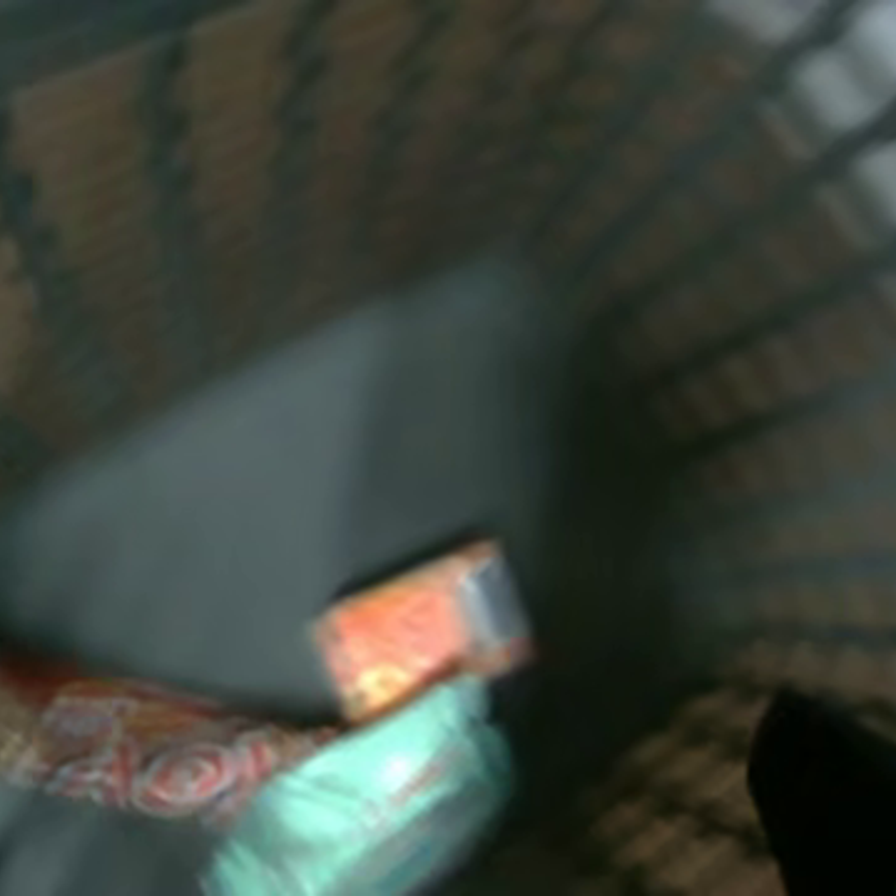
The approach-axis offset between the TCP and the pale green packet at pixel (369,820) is 0.147 metres.
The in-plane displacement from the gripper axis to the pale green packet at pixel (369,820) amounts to 0.005 metres to the right and 0.194 metres down.
